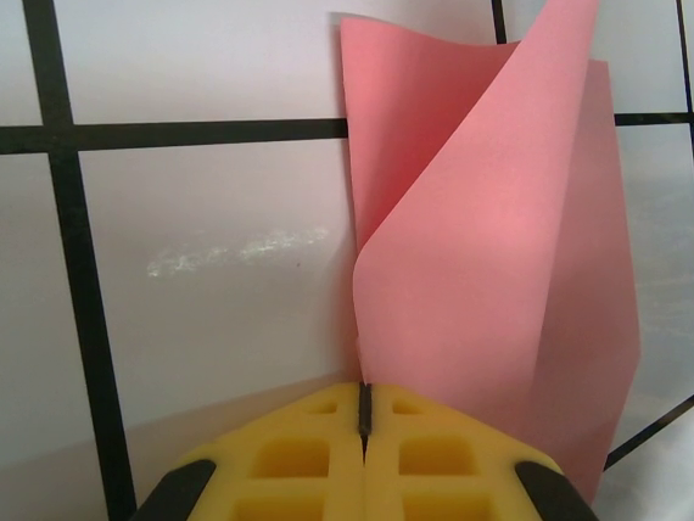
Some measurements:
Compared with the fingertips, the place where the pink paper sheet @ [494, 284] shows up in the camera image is higher.
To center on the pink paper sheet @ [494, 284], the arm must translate right.
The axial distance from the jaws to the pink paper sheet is 22 millimeters.
